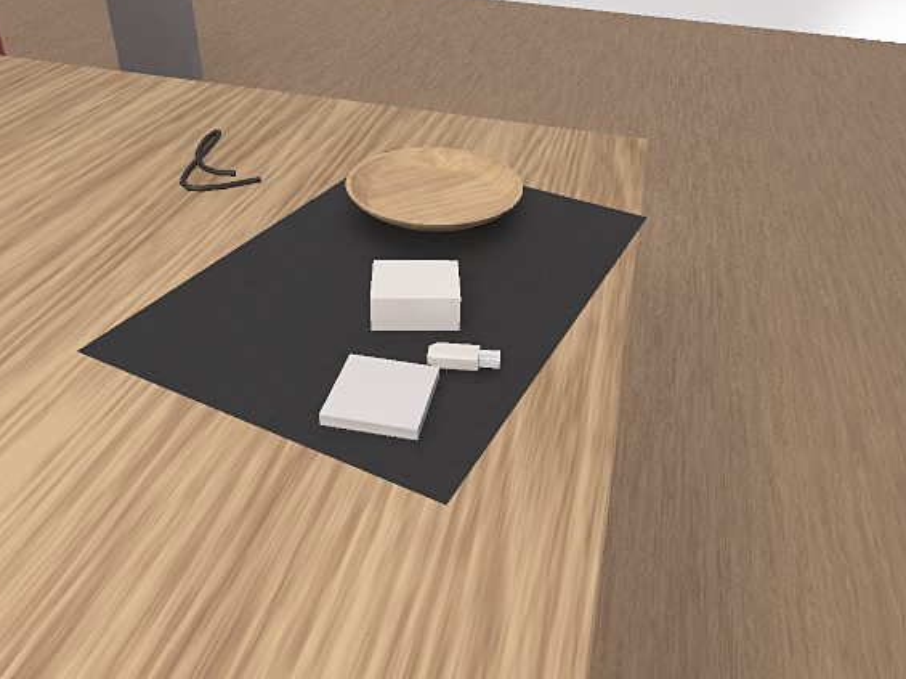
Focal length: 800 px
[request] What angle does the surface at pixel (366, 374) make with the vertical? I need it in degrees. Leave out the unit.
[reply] 90
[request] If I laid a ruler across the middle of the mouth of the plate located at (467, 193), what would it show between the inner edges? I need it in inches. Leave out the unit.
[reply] 6
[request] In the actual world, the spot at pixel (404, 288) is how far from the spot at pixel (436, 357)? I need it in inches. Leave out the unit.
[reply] 3
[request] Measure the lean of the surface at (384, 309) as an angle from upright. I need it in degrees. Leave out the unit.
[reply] 0
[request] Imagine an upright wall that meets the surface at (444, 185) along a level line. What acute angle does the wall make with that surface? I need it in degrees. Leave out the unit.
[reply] 90
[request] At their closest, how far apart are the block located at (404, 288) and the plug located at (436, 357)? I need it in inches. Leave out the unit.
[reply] 1
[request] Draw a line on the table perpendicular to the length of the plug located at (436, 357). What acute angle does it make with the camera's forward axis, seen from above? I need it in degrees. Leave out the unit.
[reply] 5
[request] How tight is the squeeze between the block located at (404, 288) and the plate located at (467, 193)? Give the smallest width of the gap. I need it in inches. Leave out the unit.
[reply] 3
